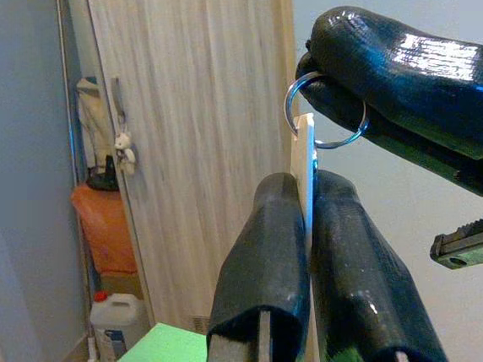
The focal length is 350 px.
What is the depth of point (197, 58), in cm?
76.6
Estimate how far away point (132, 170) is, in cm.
86.7
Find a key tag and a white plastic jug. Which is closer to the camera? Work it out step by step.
Key tag: at (305, 146), depth: about 8.7 cm
White plastic jug: at (119, 319), depth: about 99.0 cm
Depths: 8.7 < 99.0
Closer to the camera: key tag
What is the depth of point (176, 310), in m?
0.964
